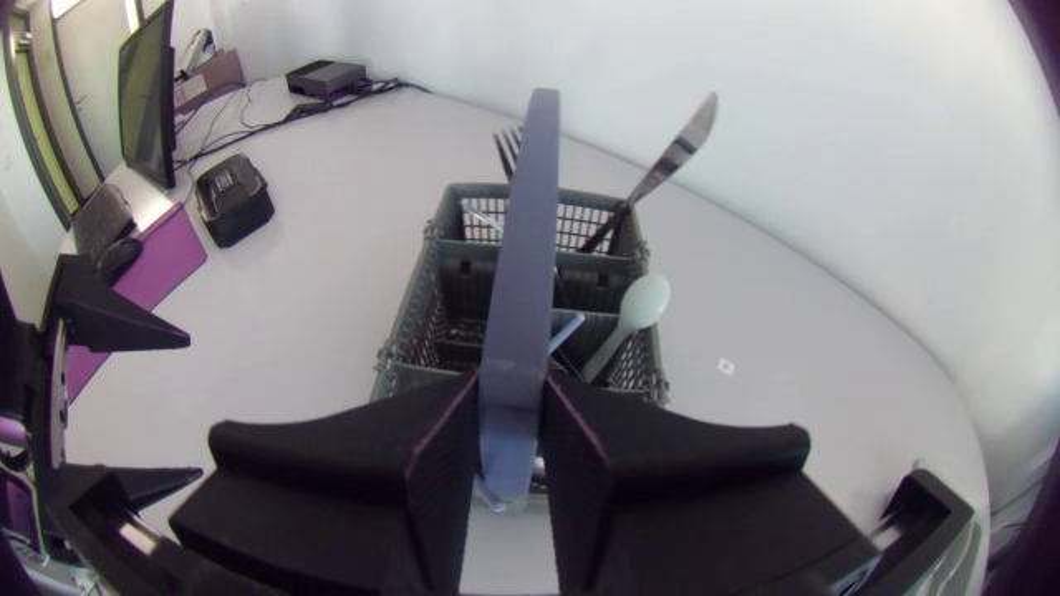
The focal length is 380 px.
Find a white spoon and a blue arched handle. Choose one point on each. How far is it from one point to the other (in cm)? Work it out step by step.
White spoon: at (638, 307), depth ≈ 21.7 cm
Blue arched handle: at (529, 232), depth ≈ 11.7 cm
Difference across the image ≈ 7.6 cm
Depth difference = 21.7 - 11.7 = 10.0 cm
Straight-line distance = √(difference across the image² + depth difference²) = √(7.6² + 10.0²) = 12.6 cm
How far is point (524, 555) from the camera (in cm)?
21.7
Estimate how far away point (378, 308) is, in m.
0.356
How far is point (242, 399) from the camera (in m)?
0.276
